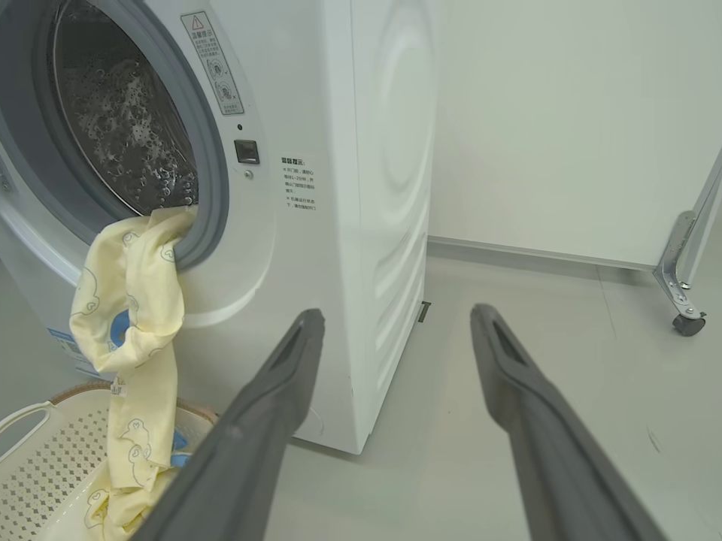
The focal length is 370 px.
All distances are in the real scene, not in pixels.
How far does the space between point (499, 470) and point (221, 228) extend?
52.9 cm

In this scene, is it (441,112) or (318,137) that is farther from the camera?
(441,112)

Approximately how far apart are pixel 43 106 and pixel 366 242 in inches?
18.11

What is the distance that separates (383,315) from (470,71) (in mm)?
570

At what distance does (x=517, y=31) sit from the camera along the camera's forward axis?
0.707 m

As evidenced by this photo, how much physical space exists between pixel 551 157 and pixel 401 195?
500 millimetres

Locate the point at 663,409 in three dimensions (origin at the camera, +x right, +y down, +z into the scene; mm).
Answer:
(550, 254, 616)

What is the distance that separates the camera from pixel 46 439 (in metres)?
0.540

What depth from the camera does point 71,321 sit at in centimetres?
47.1

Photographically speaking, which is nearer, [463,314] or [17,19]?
[17,19]

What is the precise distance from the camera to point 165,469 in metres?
0.505

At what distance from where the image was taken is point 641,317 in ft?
2.672

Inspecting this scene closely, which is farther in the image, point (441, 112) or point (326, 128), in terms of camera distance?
point (441, 112)

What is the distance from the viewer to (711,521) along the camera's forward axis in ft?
1.513

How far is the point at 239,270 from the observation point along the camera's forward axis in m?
0.453

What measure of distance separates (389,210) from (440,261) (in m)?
0.579

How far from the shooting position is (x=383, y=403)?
676 millimetres

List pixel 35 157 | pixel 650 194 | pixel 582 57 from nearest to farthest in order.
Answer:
1. pixel 35 157
2. pixel 582 57
3. pixel 650 194

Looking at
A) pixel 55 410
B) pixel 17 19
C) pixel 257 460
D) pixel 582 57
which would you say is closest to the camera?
pixel 257 460

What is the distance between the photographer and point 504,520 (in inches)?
19.59

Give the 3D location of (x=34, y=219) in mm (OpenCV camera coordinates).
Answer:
(-452, -72, 548)

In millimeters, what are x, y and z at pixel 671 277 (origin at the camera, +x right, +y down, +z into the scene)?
(774, 18, 843)

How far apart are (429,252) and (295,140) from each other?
0.795 m
